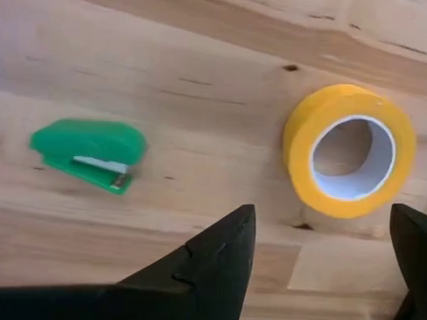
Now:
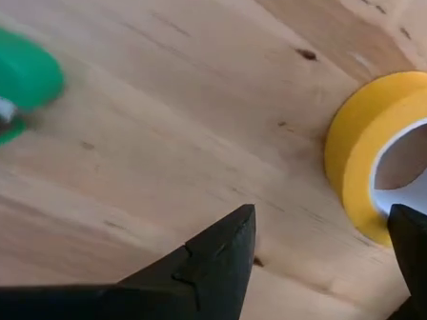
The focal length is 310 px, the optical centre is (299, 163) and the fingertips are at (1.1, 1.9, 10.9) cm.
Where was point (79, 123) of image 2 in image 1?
[161, 165]
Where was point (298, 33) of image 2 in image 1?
[281, 56]
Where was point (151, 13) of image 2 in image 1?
[180, 79]
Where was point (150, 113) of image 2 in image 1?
[200, 144]
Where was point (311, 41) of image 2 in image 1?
[290, 58]
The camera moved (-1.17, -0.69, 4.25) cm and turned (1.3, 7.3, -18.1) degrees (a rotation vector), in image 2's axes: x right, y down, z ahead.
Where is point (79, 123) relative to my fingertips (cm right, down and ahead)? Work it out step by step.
Match in image 1: (161, 165)
Lens distortion: small
Corrected for the turn = (161, 165) rotated by (-1.3, -7.3, 18.1) degrees = (117, 120)
Parallax in x = 117 - 79 = 38 px
Pixels from centre = 117 - 299 = -182 px
Depth = (focal length × move right - pixels from centre × move ahead) / parallax = (310 × (-1.17) - (-182) × 4.25) / 38 = (-362.7 - (-773.5)) / 38 = 410.8 / 38 = 10.8 cm
Right of the camera = (x - centre x) × depth / focal length = (79 - 299) × 10.8 / 310 = -7.7 cm
Down from the camera = (y - centre y) × depth / focal length = (123 - 163) × 10.8 / 310 = -1.4 cm
Offset = (right, down, depth) - fingertips = (-7.7, -1.4, 10.8) - (1.1, 1.9, 10.9) = (-8.8, -3.3, -0.1) cm
If I closed now, would that point be between the fingertips? no
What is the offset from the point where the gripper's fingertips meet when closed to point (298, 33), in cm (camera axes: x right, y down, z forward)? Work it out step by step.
Match in image 1: (281, 56)
Lens distortion: small
Corrected for the turn = (281, 56) rotated by (-1.3, -7.3, 18.1) degrees = (275, 56)
Parallax in x = 275 - 298 = -23 px
Pixels from centre = 275 - 299 = -24 px
Depth = (focal length × move right - pixels from centre × move ahead) / parallax = (310 × (-1.17) - (-24) × 4.25) / (-23) = (-362.7 - (-102)) / (-23) = -260.7 / (-23) = 11.3 cm
Right of the camera = (x - centre x) × depth / focal length = (298 - 299) × 11.3 / 310 = 0.0 cm
Down from the camera = (y - centre y) × depth / focal length = (33 - 163) × 11.3 / 310 = -4.7 cm
Offset = (right, down, depth) - fingertips = (0.0, -4.7, 11.3) - (1.1, 1.9, 10.9) = (-1.1, -6.6, 0.4) cm
If I closed now, would that point be between the fingertips? no
